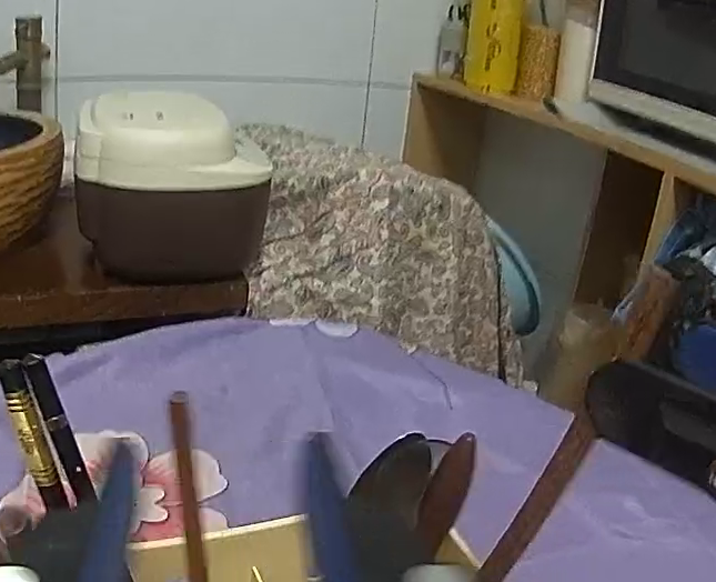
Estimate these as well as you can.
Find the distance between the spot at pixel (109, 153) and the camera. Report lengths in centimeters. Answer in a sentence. The z-distance from the camera to the spot at pixel (109, 153) is 67.4 cm.
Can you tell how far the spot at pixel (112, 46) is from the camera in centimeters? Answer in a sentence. The camera is separated from the spot at pixel (112, 46) by 104.2 cm.
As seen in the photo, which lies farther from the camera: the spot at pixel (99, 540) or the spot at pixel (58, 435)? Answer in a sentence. Given the spot at pixel (99, 540) and the spot at pixel (58, 435), the farther one from the lens is the spot at pixel (58, 435).
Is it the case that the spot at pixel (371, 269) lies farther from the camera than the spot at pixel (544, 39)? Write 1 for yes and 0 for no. 0
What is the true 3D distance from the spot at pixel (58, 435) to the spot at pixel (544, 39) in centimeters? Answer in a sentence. The spot at pixel (58, 435) and the spot at pixel (544, 39) sit about 114.5 cm from each other.
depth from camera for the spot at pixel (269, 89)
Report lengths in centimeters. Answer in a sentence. The range from the camera to the spot at pixel (269, 89) is 120.8 cm.
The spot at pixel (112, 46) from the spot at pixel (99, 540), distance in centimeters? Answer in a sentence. Taking depth into account, the spot at pixel (112, 46) and the spot at pixel (99, 540) are 111.5 cm apart.
